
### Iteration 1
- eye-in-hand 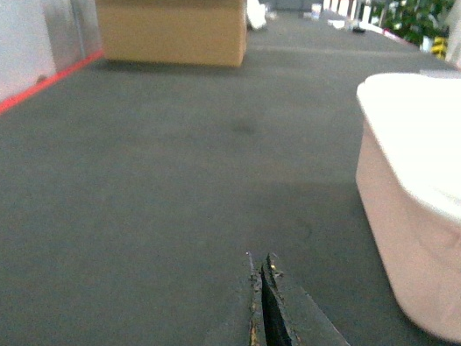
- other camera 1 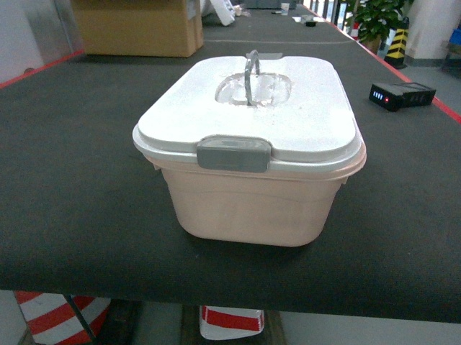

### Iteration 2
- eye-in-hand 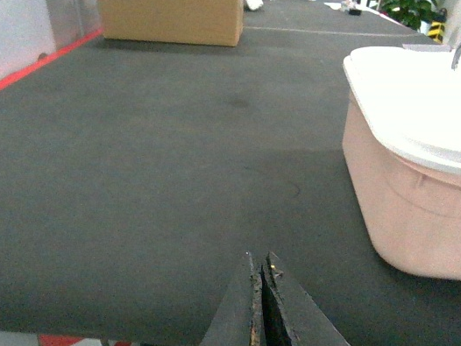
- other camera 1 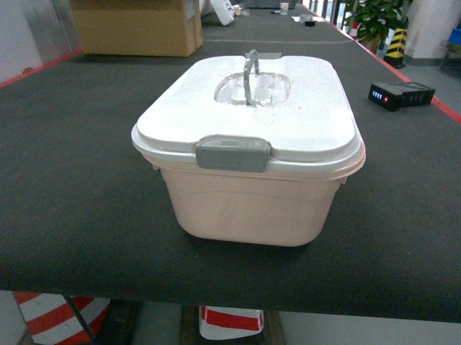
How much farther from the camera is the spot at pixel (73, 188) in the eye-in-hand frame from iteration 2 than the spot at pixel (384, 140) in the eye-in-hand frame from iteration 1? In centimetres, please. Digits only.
15.1
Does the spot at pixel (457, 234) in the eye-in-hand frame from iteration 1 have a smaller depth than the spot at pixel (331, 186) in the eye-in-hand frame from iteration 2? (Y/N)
Y
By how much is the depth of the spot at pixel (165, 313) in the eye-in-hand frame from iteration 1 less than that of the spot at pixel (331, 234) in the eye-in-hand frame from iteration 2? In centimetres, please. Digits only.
7.9
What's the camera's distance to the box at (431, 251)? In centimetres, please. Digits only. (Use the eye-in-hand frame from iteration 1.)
26.9
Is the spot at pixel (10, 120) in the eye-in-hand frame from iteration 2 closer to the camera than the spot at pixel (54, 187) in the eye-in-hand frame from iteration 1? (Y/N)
N
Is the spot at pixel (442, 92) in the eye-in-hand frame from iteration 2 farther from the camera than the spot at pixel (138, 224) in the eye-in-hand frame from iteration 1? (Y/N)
N
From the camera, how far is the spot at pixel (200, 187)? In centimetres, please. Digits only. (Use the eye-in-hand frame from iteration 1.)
52.9
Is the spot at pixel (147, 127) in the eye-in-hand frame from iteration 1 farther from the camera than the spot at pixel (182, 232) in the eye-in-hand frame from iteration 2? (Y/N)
Y
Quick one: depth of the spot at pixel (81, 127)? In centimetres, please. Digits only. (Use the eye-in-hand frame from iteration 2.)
64.6
